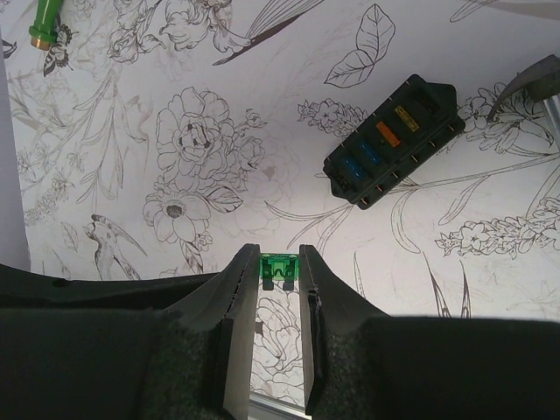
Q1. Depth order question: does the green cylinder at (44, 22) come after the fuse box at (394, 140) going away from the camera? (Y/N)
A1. Y.

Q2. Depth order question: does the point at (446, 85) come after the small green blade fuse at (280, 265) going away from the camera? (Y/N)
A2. Y.

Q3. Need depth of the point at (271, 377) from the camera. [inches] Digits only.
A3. 13.5

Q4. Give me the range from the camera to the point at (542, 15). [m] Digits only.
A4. 0.210

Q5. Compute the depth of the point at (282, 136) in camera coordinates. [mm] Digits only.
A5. 305

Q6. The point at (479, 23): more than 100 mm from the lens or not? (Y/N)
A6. Y.

